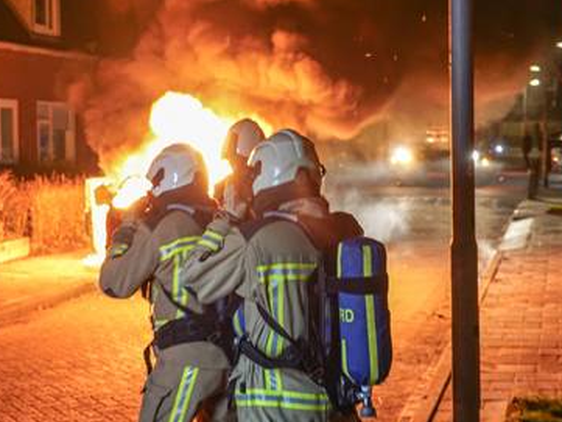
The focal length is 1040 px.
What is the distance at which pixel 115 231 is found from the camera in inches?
182

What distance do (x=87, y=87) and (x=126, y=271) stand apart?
1548 centimetres

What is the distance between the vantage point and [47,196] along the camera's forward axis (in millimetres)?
15377

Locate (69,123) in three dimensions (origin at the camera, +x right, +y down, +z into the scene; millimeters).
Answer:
(-5055, -2081, 24688)

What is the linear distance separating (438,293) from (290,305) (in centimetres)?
811

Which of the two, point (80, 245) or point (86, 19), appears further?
point (86, 19)

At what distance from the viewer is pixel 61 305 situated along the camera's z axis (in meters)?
11.2

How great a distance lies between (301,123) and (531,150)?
38.6 ft

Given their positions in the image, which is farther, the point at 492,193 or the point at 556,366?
the point at 492,193

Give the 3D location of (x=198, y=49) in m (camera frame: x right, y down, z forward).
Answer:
(-1.27, -2.49, 15.90)

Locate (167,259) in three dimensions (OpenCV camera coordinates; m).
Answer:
(-0.48, 0.21, 4.42)

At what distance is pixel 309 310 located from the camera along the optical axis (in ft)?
13.3

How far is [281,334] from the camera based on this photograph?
397 cm

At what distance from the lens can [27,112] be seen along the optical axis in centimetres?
2282

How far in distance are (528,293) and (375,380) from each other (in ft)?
24.7

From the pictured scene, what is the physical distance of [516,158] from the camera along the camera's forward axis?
50836 mm

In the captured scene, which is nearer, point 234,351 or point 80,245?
point 234,351

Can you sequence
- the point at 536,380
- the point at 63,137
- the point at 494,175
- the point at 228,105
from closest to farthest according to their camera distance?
the point at 536,380 < the point at 228,105 < the point at 63,137 < the point at 494,175

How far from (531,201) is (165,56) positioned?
10768mm

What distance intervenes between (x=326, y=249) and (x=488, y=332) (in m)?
5.34

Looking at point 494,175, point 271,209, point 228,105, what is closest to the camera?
point 271,209

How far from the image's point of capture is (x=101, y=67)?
1844 centimetres

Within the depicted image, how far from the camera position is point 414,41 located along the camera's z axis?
716 inches
